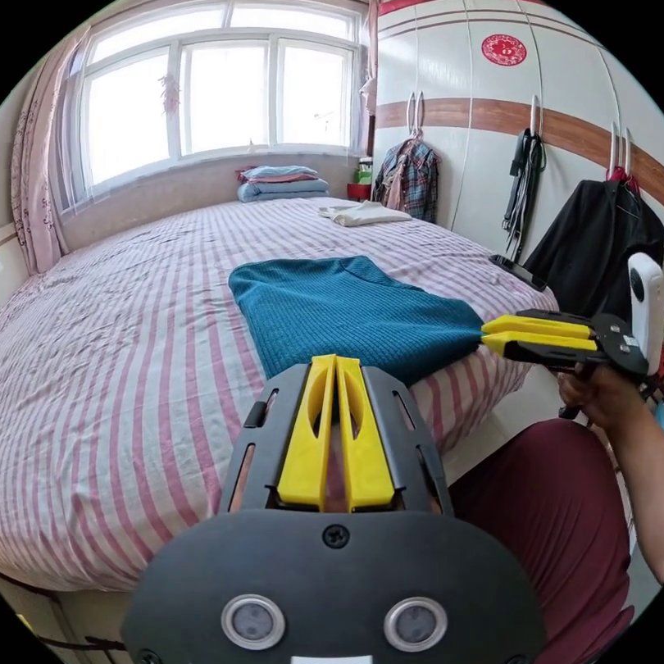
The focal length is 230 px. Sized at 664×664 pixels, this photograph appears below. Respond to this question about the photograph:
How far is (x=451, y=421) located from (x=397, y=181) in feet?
8.118

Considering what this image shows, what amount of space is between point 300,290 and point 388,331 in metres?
0.237

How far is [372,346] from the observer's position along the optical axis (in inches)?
12.01

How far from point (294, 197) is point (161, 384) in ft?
7.636

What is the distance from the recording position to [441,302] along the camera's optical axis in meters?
0.376

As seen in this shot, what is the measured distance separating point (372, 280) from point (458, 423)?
0.361 m

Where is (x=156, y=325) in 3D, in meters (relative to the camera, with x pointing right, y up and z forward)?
(-0.435, 0.028, 0.476)

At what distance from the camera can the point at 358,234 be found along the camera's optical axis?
1034mm

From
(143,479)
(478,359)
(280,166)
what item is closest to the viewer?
(143,479)

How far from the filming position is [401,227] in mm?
1177

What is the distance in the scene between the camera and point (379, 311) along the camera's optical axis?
15.75 inches

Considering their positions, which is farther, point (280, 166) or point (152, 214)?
point (280, 166)

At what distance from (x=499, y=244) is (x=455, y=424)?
82.97 inches

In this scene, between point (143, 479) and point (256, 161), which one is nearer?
point (143, 479)

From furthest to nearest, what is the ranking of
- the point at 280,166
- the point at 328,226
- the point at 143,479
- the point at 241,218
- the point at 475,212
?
the point at 280,166 > the point at 475,212 > the point at 241,218 > the point at 328,226 > the point at 143,479

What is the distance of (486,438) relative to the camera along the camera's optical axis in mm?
1158

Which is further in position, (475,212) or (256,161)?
(256,161)

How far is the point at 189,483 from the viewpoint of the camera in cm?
21.2

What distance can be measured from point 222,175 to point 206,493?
10.271 feet

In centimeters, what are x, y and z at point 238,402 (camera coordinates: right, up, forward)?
(-13.5, -10.0, 30.7)

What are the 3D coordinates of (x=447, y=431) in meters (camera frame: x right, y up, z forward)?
(0.217, -0.179, 0.369)

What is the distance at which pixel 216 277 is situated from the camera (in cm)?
66.2

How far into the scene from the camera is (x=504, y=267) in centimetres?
82.4
